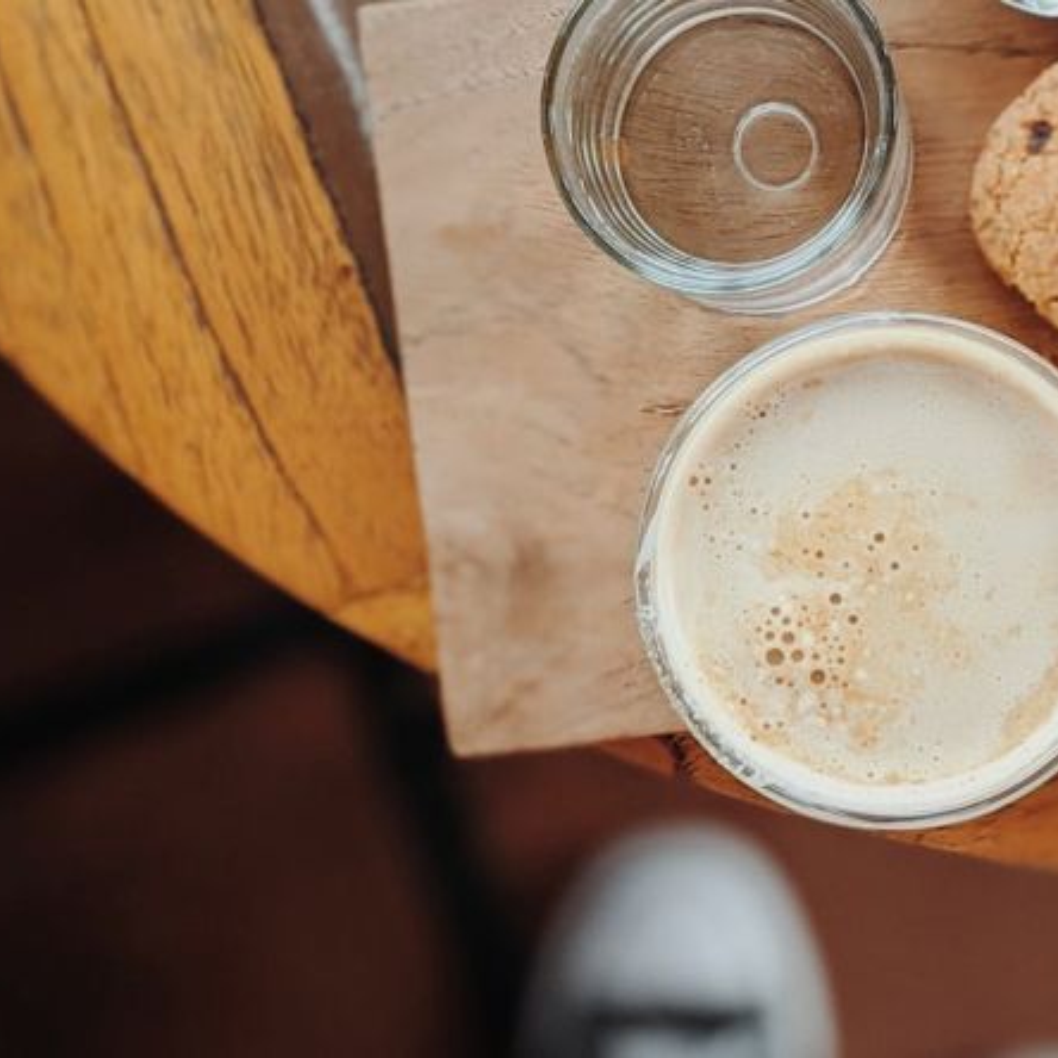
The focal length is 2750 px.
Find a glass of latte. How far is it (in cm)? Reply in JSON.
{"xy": [894, 570], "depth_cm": 43.9}
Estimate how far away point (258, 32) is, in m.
0.46
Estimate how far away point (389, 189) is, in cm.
45.6
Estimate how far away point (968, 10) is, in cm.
45.7
